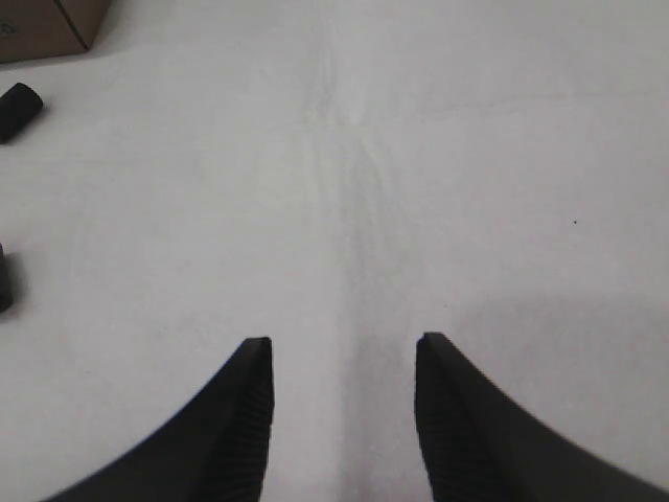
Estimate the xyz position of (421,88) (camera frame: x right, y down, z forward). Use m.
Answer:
(0.046, -0.079, 0.289)

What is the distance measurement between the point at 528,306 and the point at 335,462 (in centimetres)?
9.4

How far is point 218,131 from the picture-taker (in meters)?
0.285

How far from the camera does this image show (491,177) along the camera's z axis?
245 millimetres

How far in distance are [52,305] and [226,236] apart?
0.262 feet

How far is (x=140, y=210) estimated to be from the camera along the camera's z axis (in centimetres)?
25.6

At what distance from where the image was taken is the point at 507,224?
228 millimetres

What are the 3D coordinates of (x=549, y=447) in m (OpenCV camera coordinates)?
(0.031, 0.032, 0.076)

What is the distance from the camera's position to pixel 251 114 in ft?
0.956

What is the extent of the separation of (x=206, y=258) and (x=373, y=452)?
0.366 ft

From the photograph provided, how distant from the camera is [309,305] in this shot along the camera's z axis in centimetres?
21.4

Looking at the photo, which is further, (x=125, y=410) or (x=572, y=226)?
(x=572, y=226)

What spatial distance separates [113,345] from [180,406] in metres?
0.042

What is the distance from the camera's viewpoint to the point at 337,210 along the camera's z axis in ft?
0.797

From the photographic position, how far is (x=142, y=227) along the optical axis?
24.9 centimetres

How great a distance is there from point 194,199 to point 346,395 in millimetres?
126

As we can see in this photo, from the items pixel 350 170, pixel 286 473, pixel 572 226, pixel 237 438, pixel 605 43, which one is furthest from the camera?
pixel 605 43

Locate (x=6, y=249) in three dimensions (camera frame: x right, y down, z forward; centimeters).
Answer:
(-16.1, 1.0, 24.9)

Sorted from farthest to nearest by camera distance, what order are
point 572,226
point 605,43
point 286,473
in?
point 605,43
point 572,226
point 286,473

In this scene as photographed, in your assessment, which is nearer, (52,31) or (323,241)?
(323,241)

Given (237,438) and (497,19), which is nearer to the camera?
(237,438)

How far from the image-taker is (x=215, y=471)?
0.072m

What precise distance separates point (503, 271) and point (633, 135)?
105 millimetres
